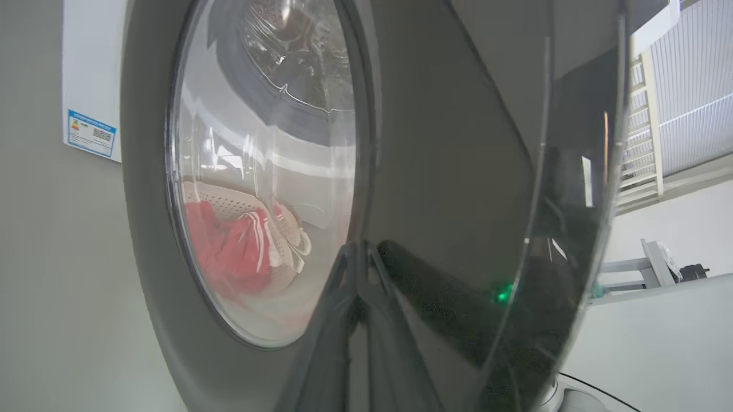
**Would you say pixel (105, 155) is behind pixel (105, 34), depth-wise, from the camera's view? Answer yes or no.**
yes

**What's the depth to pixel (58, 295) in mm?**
401 mm

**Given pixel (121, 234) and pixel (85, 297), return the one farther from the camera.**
pixel (121, 234)

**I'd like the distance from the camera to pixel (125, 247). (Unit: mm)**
486 mm

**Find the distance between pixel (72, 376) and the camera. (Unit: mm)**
380 mm

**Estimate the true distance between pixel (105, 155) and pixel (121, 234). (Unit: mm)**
157 mm

